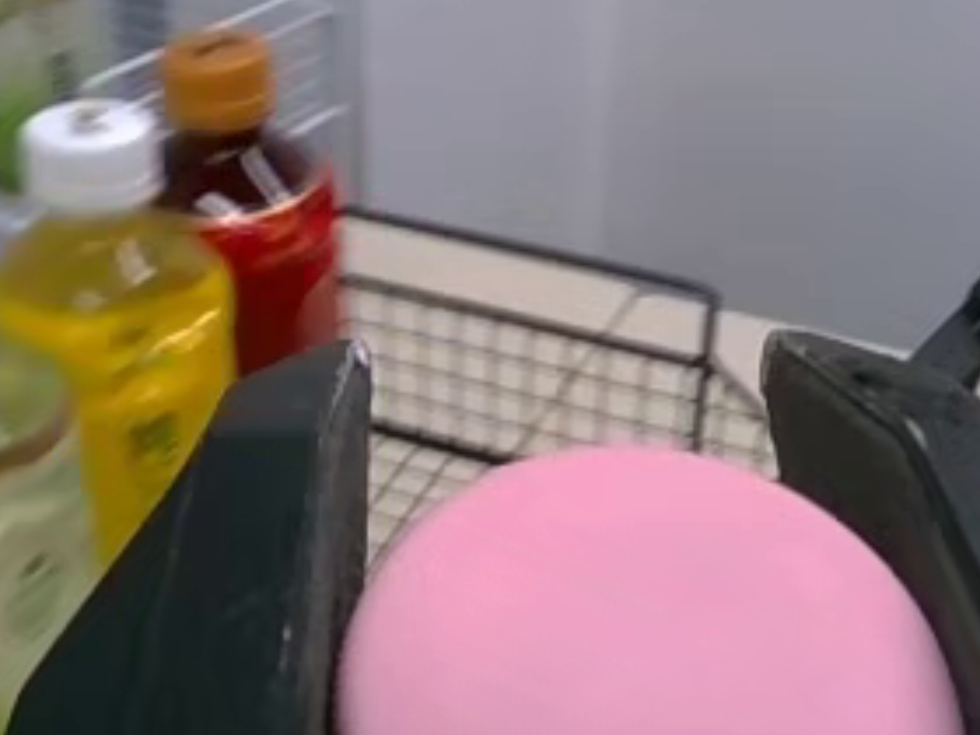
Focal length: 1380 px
Q1. Judging by the image, how wide do you think the white cap at (89,152) is in cm? Return JSON.
A1. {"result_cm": 2.9}

Q2. Judging by the image, how wide do you think the orange cap at (215,68) is in cm? Return JSON.
A2. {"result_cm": 2.8}

Q3. How do the red bottle at (253,190) and the pink cap at (649,733) compare, which is closer to the camera? Return JSON.
A3. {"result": "pink cap"}

